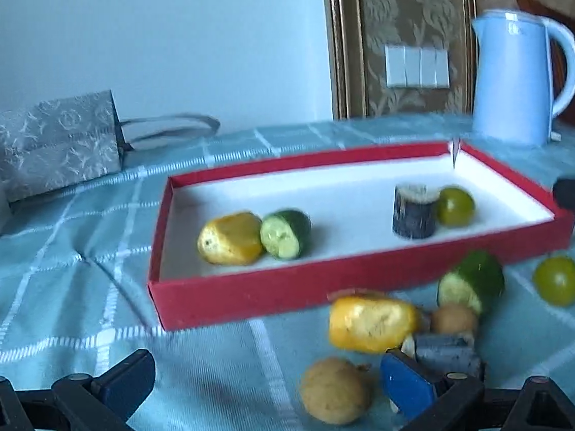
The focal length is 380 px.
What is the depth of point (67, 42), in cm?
59.0
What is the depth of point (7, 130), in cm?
40.8
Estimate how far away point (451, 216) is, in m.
0.27
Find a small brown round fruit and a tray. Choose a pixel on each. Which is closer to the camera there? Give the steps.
Small brown round fruit: at (336, 389), depth ~ 14.1 cm
Tray: at (344, 189), depth ~ 35.7 cm
Comparison: 14.1 < 35.7
Closer to the camera: small brown round fruit
